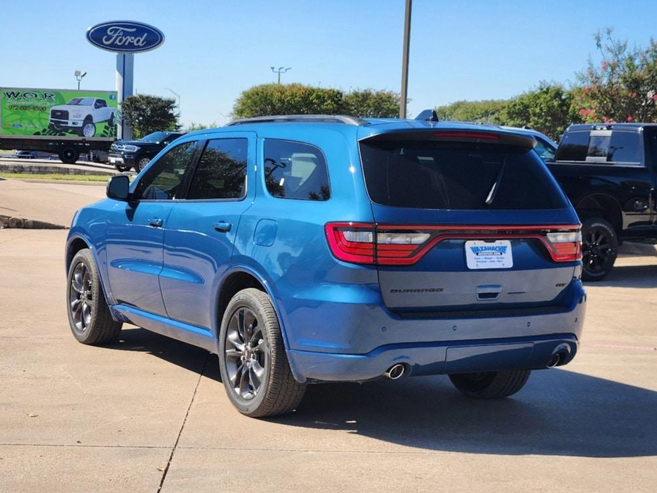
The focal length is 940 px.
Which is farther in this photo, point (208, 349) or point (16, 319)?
point (16, 319)

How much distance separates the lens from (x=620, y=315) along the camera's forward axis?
10.1 m

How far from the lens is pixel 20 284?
10.5m

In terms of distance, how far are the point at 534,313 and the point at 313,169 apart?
59.1 inches

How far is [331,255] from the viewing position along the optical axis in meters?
4.96

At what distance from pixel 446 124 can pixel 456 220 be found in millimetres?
699

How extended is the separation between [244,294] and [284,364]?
1.64ft

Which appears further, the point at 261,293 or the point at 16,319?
the point at 16,319

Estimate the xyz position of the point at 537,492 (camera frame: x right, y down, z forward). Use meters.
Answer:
(1.00, 1.18, 4.53)

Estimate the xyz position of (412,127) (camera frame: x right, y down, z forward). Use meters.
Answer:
(0.47, -0.66, 5.28)

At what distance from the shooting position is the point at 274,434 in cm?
532

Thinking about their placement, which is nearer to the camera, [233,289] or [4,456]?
[4,456]

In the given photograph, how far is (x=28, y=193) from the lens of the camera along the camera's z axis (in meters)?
20.9

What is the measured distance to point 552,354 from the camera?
5.46 m

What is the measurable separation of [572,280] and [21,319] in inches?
202

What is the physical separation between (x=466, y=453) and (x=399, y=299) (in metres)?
0.93

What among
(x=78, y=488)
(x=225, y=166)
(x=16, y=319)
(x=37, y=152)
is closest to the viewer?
(x=78, y=488)

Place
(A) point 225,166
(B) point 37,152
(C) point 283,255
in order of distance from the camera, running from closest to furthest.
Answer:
(C) point 283,255 < (A) point 225,166 < (B) point 37,152

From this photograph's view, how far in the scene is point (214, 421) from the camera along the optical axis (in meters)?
5.53

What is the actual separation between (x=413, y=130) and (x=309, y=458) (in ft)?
6.12

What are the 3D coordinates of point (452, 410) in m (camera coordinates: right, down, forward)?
(0.80, 1.06, 6.08)

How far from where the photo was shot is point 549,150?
16222 mm

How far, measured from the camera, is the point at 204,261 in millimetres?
5946
